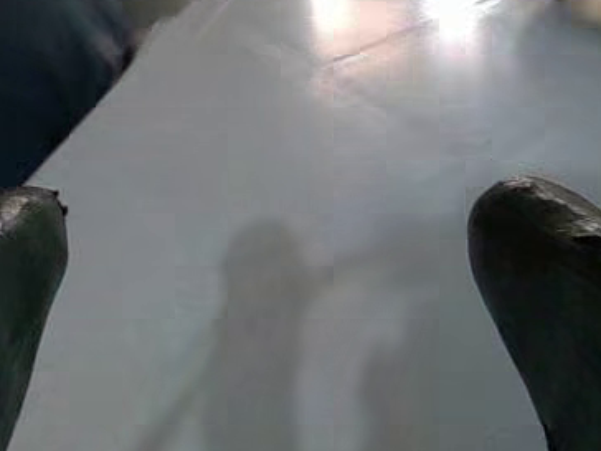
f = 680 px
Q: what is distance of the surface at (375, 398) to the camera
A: About 15.7 cm.
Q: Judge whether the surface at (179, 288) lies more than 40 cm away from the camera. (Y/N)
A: N.
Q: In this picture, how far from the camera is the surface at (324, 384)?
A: About 16.2 cm.
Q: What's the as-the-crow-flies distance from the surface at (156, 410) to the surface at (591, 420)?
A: About 10.6 cm.
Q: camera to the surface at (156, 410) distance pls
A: About 15.9 cm.
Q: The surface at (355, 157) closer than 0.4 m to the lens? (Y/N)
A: Y.
